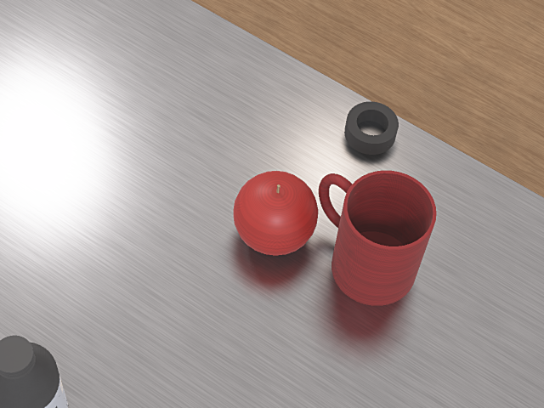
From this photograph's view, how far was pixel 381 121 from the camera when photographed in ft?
3.58

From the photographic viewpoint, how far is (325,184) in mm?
965

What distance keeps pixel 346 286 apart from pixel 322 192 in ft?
0.29

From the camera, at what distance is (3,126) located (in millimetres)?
1069

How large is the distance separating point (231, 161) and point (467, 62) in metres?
1.34

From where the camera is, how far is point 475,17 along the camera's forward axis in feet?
7.75

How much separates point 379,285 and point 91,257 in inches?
10.53

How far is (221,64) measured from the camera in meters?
1.13

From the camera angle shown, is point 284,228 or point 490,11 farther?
point 490,11

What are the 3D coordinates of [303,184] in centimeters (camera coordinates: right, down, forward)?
(2.8, -1.7, 97.5)

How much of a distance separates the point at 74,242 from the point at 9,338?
0.21m

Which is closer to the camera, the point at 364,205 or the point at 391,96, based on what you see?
the point at 364,205

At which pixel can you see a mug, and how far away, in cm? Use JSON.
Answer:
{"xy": [383, 222], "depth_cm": 100.6}

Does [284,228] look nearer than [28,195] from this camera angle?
Yes

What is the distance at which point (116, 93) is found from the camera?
109.8 cm

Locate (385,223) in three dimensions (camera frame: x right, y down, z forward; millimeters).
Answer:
(106, 18, 1007)

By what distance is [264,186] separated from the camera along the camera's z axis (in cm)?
96.3

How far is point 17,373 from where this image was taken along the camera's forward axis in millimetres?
795
